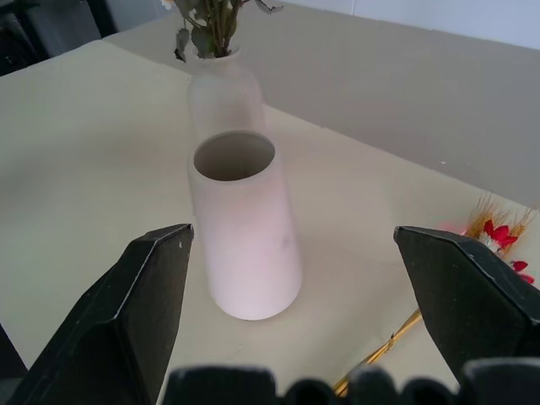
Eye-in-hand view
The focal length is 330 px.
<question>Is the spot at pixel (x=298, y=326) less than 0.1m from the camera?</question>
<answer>No</answer>
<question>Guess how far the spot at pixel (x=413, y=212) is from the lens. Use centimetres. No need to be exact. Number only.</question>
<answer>33</answer>
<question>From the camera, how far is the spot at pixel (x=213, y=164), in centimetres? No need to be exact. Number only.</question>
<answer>21</answer>
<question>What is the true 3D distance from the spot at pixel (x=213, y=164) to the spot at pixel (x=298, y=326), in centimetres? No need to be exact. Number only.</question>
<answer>14</answer>
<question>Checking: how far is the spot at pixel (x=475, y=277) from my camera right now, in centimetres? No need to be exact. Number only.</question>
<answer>7</answer>
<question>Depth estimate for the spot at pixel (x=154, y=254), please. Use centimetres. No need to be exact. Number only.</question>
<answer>7</answer>
